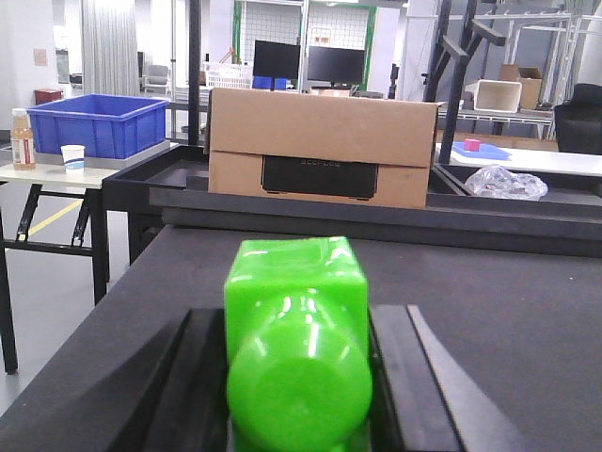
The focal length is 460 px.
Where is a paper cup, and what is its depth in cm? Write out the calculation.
Pixel: (73, 153)
Opposite edges: (73, 145), (73, 172)
Apparent size = 172 - 145 = 27 px
Actual size: about 8.3 cm
Depth = focal length * actual size / apparent size = 460 * 8.3 / 27 = 141.4 cm
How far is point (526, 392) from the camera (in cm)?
54.6
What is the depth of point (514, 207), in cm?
118.1
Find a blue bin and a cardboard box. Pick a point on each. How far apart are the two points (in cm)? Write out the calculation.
Blue bin: pixel (116, 126), depth: about 148.5 cm
Cardboard box: pixel (278, 145), depth: about 94.3 cm
Offset across the image: about 54.5 cm
Depth offset = 148.5 - 94.3 = 54.2 cm
Straight-line distance = sqrt(offset across the image^2 + depth offset^2) = sqrt(54.5^2 + 54.2^2) = 76.9 cm
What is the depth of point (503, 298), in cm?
76.6
